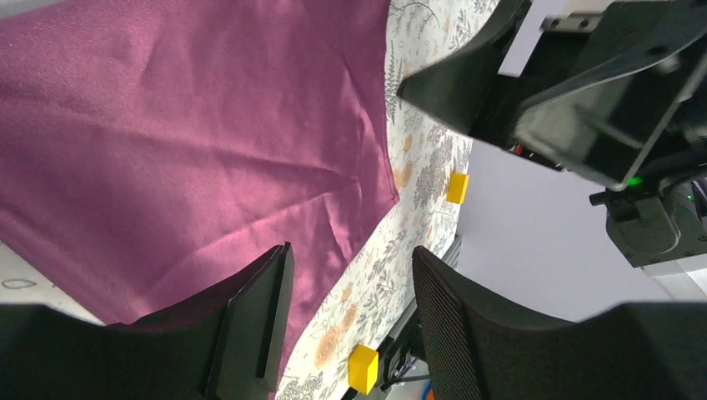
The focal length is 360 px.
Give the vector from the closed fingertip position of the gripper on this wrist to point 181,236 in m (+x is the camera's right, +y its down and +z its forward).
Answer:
(-0.076, -0.004, 0.011)

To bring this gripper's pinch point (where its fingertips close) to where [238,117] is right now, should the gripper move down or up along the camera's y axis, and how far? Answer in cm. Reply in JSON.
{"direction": "up", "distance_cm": 6.1}

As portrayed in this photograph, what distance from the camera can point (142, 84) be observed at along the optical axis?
12.9 centimetres

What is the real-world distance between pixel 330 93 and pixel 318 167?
4.9cm

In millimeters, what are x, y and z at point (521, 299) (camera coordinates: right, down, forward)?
(388, 223, 831)

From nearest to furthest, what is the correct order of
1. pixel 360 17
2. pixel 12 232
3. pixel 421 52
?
pixel 12 232 → pixel 360 17 → pixel 421 52

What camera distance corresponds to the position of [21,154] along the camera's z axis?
0.333 ft

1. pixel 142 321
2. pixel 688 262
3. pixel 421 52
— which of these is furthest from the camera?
pixel 421 52

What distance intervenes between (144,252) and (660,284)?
0.390 m

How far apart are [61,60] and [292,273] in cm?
10.3

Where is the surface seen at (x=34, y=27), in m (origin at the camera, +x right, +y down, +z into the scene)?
(-0.089, -0.049, 0.099)

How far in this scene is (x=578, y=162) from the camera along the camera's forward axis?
0.172 m

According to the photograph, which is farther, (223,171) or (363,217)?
(363,217)

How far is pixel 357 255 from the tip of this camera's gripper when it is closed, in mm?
206

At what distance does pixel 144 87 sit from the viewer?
0.428ft

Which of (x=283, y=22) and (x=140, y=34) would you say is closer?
(x=140, y=34)

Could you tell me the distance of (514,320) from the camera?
6.9cm

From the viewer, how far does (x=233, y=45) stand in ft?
0.534

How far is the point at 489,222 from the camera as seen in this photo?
80.1cm

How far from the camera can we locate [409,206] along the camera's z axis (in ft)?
1.492

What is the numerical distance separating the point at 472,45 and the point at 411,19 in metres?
0.111

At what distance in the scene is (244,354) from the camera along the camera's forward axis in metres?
0.087

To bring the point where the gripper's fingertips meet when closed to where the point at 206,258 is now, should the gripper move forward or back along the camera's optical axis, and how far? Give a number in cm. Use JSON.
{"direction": "forward", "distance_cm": 2.7}

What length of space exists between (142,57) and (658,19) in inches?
9.30

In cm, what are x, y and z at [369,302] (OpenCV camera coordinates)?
(1.7, 11.4, 41.7)

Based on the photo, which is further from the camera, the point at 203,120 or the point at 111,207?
the point at 203,120
